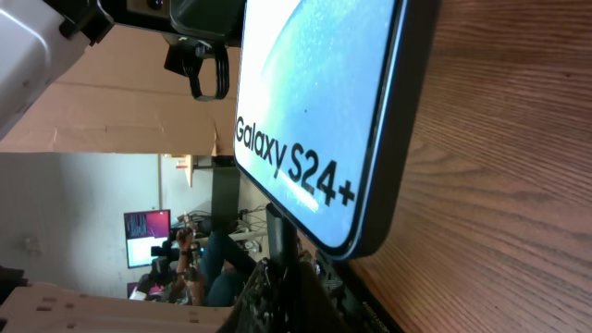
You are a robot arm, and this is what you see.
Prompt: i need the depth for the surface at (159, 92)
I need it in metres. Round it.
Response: Approximately 0.68 metres.

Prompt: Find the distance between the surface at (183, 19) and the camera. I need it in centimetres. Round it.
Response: Close to 11 centimetres.

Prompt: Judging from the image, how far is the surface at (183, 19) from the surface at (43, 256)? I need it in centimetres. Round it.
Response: Looks like 433 centimetres.

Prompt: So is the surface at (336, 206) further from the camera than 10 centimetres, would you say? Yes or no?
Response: No

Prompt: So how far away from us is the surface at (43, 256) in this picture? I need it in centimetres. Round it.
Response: The camera is 329 centimetres from the surface at (43, 256).

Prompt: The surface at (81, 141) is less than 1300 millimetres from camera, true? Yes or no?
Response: Yes

